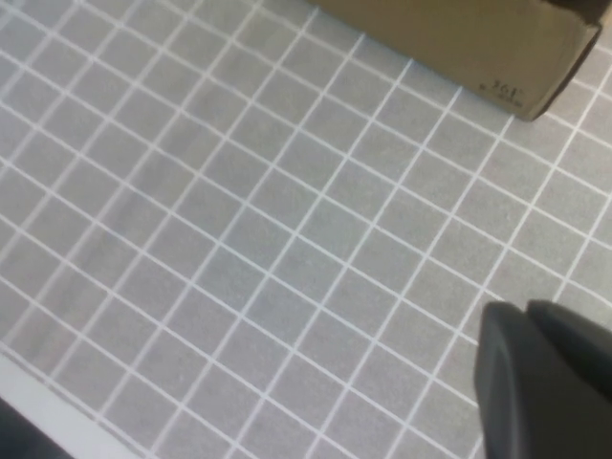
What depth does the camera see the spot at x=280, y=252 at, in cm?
Somewhere near 45.6 centimetres.
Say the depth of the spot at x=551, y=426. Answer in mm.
Its depth is about 72 millimetres.
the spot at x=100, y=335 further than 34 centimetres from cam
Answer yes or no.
yes
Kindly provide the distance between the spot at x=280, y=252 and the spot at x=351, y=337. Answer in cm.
I'd say 8.6 centimetres.
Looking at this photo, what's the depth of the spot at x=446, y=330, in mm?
Approximately 431 millimetres.
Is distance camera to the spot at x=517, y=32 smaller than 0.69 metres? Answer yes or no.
yes
